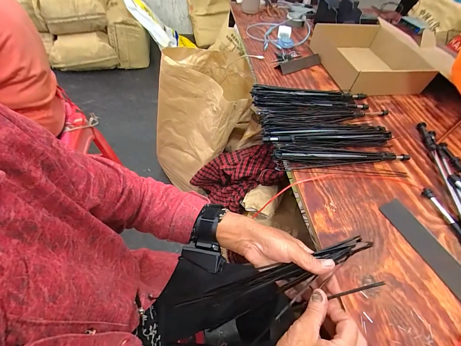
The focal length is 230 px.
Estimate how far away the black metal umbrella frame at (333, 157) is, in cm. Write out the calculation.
Edges: (273, 152), (408, 160)
Real size ≈ 31.6 cm
Size in the image = √((408 - 273)² + (160 - 152)²) = 135 px
Distance = focal length · real size / size in the image = 230 · 31.6 / 135 = 53.8 cm
